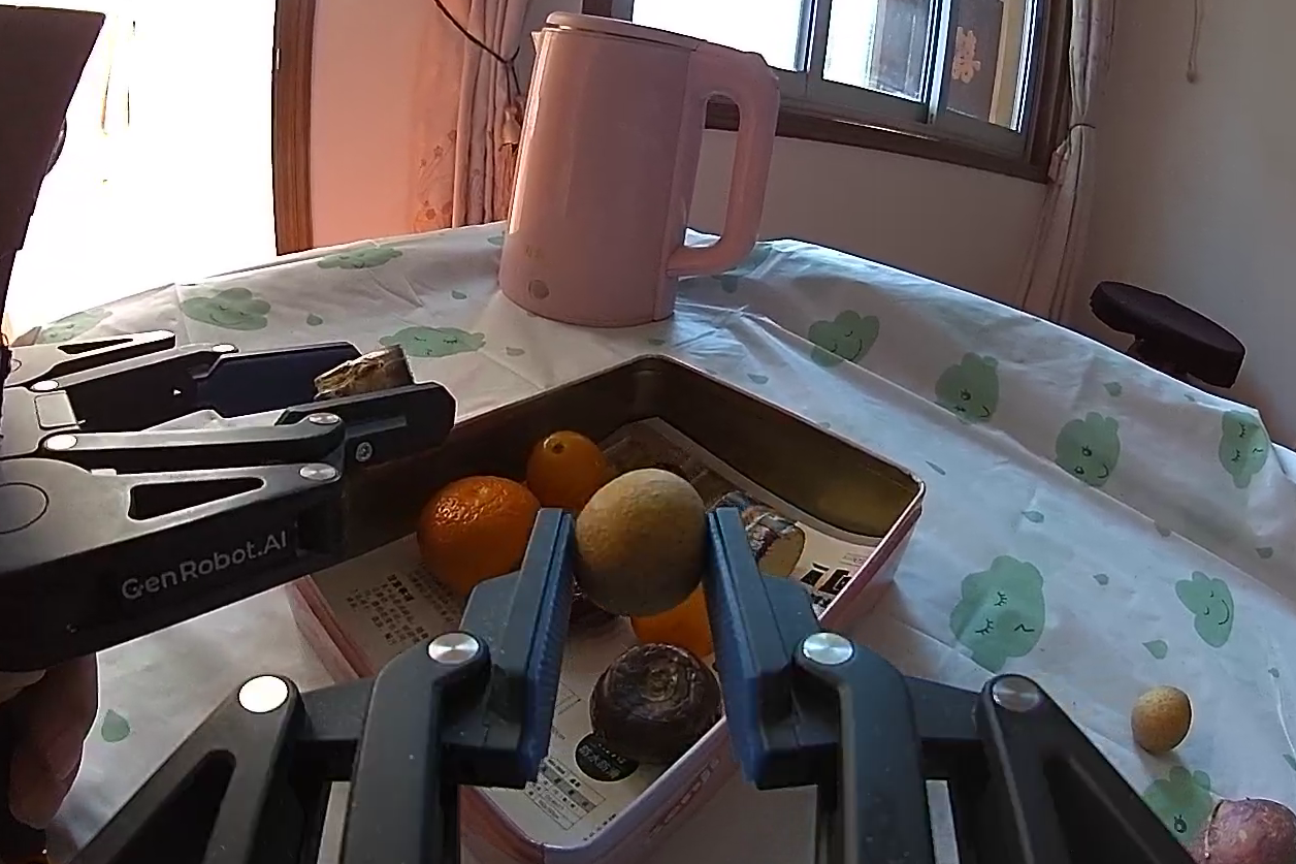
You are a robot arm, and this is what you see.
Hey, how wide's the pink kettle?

173mm.

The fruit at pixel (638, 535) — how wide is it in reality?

23mm.

